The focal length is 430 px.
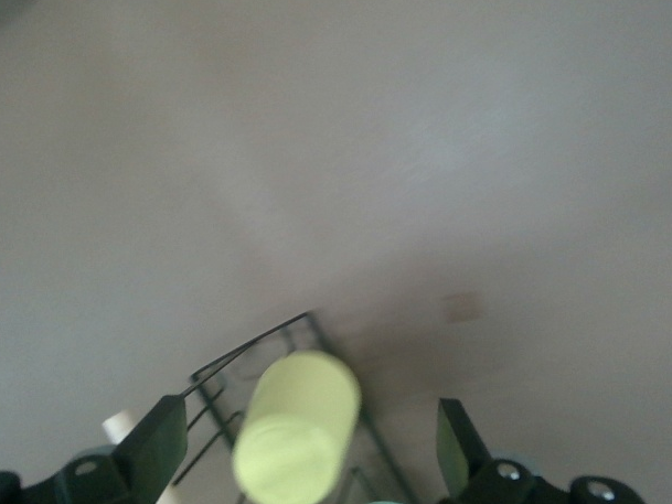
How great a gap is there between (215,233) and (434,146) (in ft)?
0.673

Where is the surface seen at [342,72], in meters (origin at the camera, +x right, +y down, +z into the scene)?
(0.006, -0.150, 0.354)

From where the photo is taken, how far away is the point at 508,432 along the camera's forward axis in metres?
0.352

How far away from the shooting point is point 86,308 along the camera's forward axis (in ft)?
1.381

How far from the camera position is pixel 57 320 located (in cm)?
42.9

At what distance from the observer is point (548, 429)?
345 millimetres

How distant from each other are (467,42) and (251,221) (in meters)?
0.231

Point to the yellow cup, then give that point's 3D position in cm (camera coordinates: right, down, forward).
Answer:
(297, 433), at (-2.1, 9.9, 23.3)

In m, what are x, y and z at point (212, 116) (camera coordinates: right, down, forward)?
(-0.109, -0.120, 0.379)

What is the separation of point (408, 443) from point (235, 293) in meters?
0.203

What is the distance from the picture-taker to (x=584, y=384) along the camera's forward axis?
13.26 inches

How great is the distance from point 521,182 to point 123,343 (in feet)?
1.281

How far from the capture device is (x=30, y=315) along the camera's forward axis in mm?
435

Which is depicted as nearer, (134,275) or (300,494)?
(300,494)

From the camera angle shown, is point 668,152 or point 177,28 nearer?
point 668,152

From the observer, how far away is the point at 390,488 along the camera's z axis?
0.376m

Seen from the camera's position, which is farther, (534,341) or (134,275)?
(134,275)

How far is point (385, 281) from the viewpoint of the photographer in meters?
0.362
